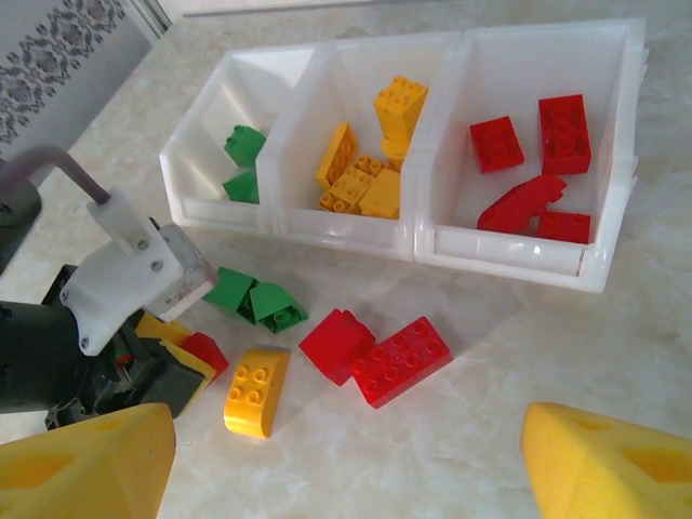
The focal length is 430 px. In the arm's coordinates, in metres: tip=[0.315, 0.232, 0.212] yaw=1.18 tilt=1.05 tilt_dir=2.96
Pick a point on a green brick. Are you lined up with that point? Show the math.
Green brick: pixel (277, 310)
Going straight down, the gripper lands at: (459, 492)
Gap right in the picture ≈ -0.112 m
Gap up in the picture ≈ 0.122 m
Picture right, in the arm's axes = (cos(yaw), sin(yaw)) = (cos(1.18), sin(1.18)) = (0.381, 0.925)
Picture up, in the arm's axes = (-sin(yaw), cos(yaw)) = (-0.925, 0.381)
Move = gap right × picture right + gap up × picture up = -0.112 × (0.381, 0.925) + 0.122 × (-0.925, 0.381) = (-0.156, -0.057) m
Goal = tip + move = (0.315, 0.232) + (-0.156, -0.057) = (0.159, 0.175) m
Distance to move = √((-0.156)² + (-0.057)²) = 0.166 m
Lined up (within 0.02 m)? 0.166 ≥ 0.02, so no
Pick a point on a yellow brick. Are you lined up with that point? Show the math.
Yellow brick: pixel (400, 102)
Going straight down, the gripper lands at: (459, 492)
Gap right in the picture ≈ 0.004 m
Gap up in the picture ≈ 0.251 m
Picture right, in the arm's axes = (cos(yaw), sin(yaw)) = (cos(1.18), sin(1.18)) = (0.381, 0.925)
Picture up, in the arm's axes = (-sin(yaw), cos(yaw)) = (-0.925, 0.381)
Move = gap right × picture right + gap up × picture up = 0.004 × (0.381, 0.925) + 0.251 × (-0.925, 0.381) = (-0.231, 0.099) m
Goal = tip + move = (0.315, 0.232) + (-0.231, 0.099) = (0.084, 0.331) m
Distance to move = √((-0.231)² + 0.099²) = 0.251 m
Lined up (within 0.02 m)? 0.251 ≥ 0.02, so no
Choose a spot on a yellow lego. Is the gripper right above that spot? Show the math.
Yellow lego: pixel (261, 372)
Going straight down, the gripper lands at: (459, 492)
Gap right in the picture ≈ -0.128 m
Gap up in the picture ≈ 0.079 m
Picture right, in the arm's axes = (cos(yaw), sin(yaw)) = (cos(1.18), sin(1.18)) = (0.381, 0.925)
Picture up, in the arm's axes = (-sin(yaw), cos(yaw)) = (-0.925, 0.381)
Move = gap right × picture right + gap up × picture up = -0.128 × (0.381, 0.925) + 0.079 × (-0.925, 0.381) = (-0.122, -0.088) m
Goal = tip + move = (0.315, 0.232) + (-0.122, -0.088) = (0.193, 0.144) m
Distance to move = √((-0.122)² + (-0.088)²) = 0.150 m
Lined up (within 0.02 m)? 0.150 ≥ 0.02, so no
